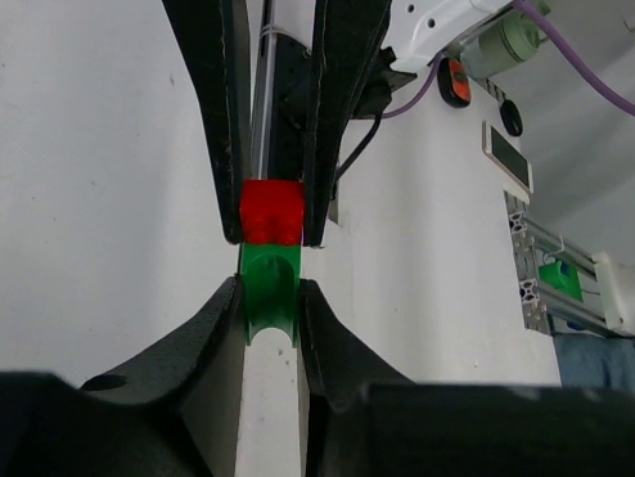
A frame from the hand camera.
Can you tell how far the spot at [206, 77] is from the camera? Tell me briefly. The spot at [206, 77] sits about 4.3 in away.
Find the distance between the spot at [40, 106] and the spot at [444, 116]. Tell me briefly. ~24.1 in
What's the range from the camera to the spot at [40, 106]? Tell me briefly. Looks like 14.4 in.
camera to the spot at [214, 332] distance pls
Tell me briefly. I'd estimate 3.9 in.
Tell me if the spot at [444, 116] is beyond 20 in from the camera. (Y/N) Y.
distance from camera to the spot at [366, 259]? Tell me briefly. Estimated at 22.9 in.
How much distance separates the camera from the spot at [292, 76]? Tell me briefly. Close to 22.1 in.
